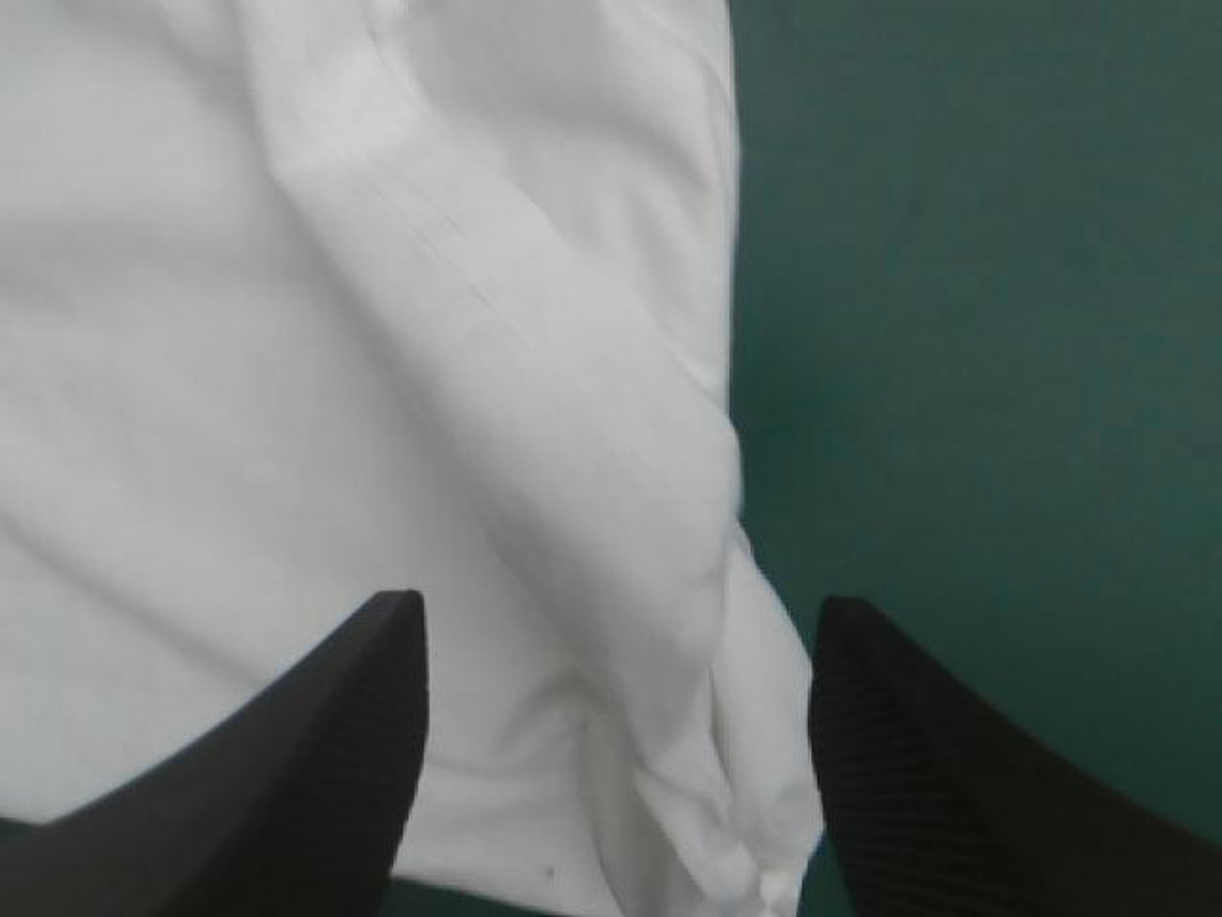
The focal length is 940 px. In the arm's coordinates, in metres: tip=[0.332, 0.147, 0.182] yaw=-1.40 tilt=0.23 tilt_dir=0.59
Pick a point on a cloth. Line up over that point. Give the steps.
Cloth: pixel (367, 276)
Going straight down, the gripper lands at: (649, 517)
Offset right in the image ~ -0.062 m
Offset up in the image ~ 0.048 m
Image right, in the arm's axes = (cos(yaw), sin(yaw)) = (cos(-1.40), sin(-1.40)) = (0.170, -0.985)
Image up, in the arm's axes = (-sin(yaw), cos(yaw)) = (0.985, 0.170)
Move = offset right * image right + offset up * image up = -0.062 * (0.170, -0.985) + 0.048 * (0.985, 0.170) = (0.037, 0.069) m
New position = tip + move = (0.332, 0.147) + (0.037, 0.069) = (0.369, 0.216) m
Distance to move = sqrt(0.037**2 + 0.069**2) = 0.078 m
Lined up to begin with (within 0.02 m)? 0.078 >= 0.02, so no
